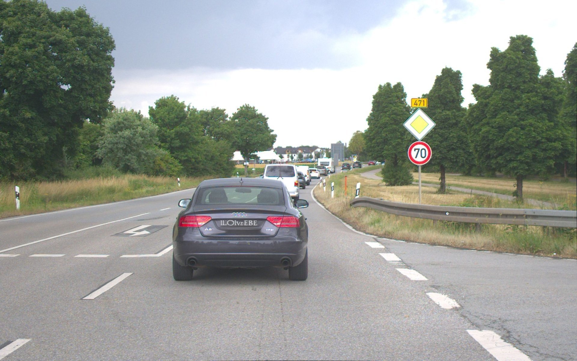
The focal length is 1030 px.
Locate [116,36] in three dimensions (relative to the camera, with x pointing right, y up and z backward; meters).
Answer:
(-8.75, 7.15, -52.99)

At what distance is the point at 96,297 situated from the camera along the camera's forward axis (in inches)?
477

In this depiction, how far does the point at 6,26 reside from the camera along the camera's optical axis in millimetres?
50339

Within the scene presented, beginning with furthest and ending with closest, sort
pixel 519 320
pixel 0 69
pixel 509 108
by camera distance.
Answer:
pixel 509 108 → pixel 0 69 → pixel 519 320

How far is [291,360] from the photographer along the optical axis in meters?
8.21

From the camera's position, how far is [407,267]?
16188mm

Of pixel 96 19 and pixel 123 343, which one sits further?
pixel 96 19

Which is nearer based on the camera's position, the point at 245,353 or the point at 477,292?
the point at 245,353

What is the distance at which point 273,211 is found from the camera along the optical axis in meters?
12.8

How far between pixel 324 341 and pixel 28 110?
141ft

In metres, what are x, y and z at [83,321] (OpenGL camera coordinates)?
(-2.05, -1.44, -10.39)

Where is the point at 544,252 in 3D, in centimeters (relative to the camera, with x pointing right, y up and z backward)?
(457, -133, -1824)

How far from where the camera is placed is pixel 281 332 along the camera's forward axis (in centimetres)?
963

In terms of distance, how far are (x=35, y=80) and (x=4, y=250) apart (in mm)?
30823

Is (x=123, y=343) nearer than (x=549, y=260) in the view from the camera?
Yes

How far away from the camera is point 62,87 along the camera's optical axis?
1973 inches

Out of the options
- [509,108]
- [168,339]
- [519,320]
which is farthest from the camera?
[509,108]

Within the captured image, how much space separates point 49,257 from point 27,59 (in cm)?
3253

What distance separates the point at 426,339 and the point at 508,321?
5.50 feet

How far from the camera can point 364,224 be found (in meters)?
28.0

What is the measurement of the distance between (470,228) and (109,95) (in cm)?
3371

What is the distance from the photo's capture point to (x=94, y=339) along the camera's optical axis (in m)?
9.18

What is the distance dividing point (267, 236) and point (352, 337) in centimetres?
353
